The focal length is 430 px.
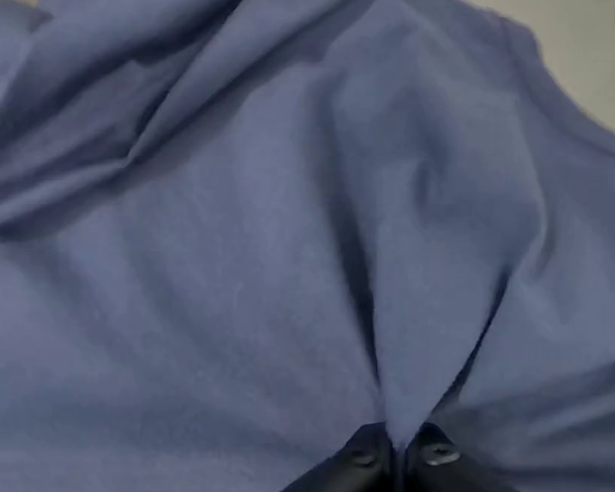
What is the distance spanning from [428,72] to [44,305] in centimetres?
15.9

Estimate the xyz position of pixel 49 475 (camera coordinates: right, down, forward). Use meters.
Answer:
(-0.087, 0.071, 0.110)

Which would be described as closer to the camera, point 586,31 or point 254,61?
point 254,61

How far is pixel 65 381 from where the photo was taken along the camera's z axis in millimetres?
119

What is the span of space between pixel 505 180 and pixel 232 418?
0.387 feet

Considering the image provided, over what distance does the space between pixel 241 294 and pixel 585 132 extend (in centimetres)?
16.0

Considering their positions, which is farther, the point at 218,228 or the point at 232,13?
the point at 232,13

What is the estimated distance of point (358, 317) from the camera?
129 millimetres

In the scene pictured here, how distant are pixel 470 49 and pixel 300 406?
6.61 inches

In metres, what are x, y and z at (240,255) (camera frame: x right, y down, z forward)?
(-0.022, 0.003, 0.135)

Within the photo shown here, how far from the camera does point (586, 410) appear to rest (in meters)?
0.116

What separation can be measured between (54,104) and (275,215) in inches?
4.29

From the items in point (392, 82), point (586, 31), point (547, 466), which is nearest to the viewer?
point (547, 466)

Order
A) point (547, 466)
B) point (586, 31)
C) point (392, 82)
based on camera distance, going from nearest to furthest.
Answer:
point (547, 466)
point (392, 82)
point (586, 31)

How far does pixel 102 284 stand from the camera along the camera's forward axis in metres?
0.131

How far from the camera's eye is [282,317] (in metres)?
0.130

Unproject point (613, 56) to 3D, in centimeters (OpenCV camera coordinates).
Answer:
(17.0, -11.3, 18.6)

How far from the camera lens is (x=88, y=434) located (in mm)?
117

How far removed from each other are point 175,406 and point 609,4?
0.337 metres

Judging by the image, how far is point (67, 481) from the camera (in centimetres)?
11.0

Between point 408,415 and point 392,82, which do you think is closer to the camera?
point 408,415

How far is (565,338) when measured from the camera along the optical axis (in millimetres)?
119

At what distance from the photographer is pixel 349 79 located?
15.7 cm
